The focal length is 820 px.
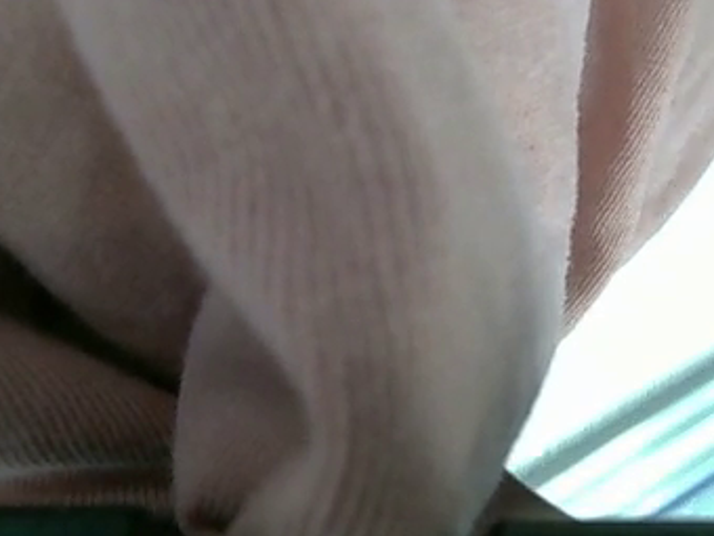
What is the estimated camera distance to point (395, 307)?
7.0 centimetres

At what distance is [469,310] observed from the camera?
0.237 ft

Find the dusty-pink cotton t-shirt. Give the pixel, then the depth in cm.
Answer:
[299, 171], 7.1 cm

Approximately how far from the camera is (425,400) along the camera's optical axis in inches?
2.75

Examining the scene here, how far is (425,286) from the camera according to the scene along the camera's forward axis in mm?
71

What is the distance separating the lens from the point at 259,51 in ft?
0.23

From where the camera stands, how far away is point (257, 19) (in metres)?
0.07

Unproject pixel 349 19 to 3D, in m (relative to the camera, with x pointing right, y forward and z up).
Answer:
(-0.001, 0.072, 0.022)

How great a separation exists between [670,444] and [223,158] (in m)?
0.27

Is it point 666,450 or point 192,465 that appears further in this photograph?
point 666,450

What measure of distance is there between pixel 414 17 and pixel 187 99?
2.2cm

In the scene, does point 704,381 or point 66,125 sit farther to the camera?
point 704,381

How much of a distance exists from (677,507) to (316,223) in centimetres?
31.1

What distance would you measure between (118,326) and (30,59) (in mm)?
29

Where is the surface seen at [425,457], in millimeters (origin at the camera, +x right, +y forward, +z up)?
(6, 69, -16)

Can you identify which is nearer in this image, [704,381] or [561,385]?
[561,385]

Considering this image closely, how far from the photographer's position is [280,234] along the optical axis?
0.07m

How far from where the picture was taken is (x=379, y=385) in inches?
2.72
